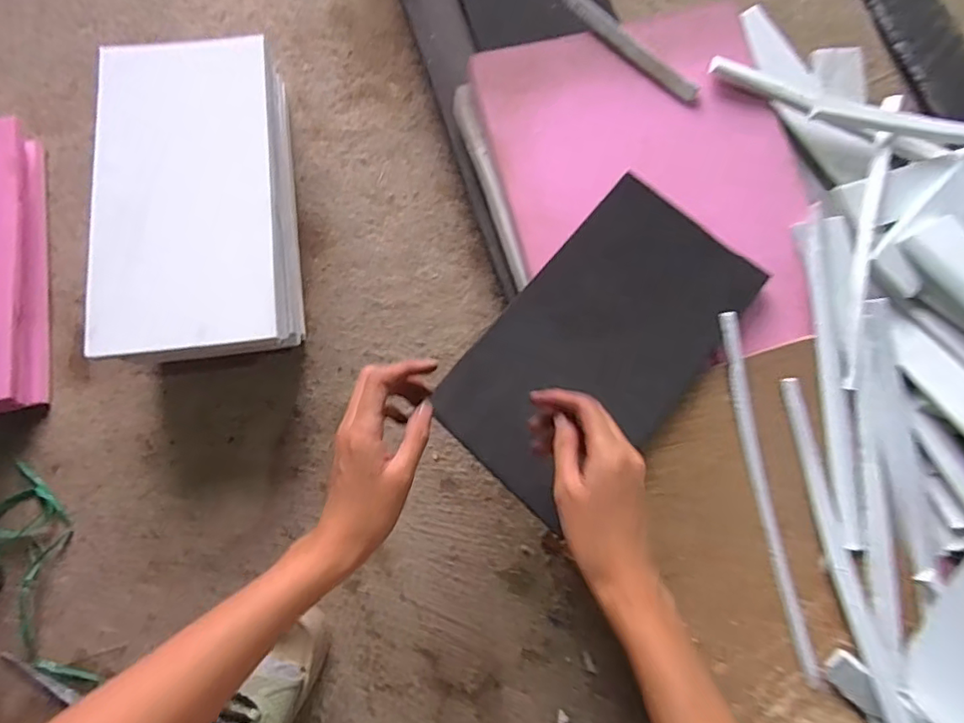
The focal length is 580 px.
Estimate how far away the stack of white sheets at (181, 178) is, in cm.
55.5
